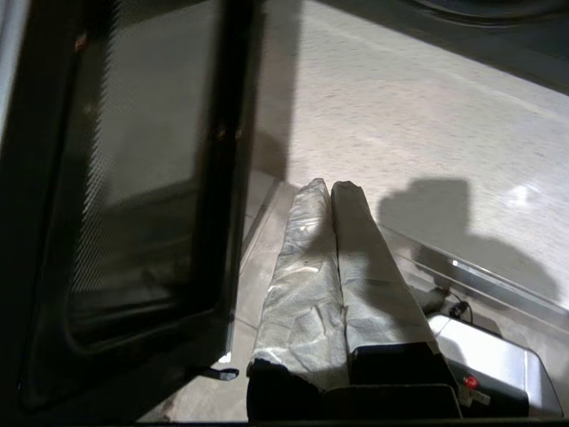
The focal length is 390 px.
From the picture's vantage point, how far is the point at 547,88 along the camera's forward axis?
0.368 m

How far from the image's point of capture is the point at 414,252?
1.216 feet

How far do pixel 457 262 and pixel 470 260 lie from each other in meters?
0.012

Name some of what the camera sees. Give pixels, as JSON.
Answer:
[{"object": "open door", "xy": [149, 178]}]

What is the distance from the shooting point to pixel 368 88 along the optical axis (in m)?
0.397

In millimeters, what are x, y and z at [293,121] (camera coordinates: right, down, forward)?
(10, -95, 404)

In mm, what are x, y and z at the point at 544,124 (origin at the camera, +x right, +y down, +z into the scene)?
(253, -87, 367)

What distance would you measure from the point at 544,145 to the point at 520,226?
0.084 meters

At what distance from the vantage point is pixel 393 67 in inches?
15.62

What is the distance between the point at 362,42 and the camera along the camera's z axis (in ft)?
1.328

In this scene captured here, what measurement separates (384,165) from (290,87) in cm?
13.0

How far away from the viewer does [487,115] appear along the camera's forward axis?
37.7 cm

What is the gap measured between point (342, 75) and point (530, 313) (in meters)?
0.297

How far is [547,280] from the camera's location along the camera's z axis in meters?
0.348

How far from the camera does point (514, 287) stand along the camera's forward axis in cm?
35.2
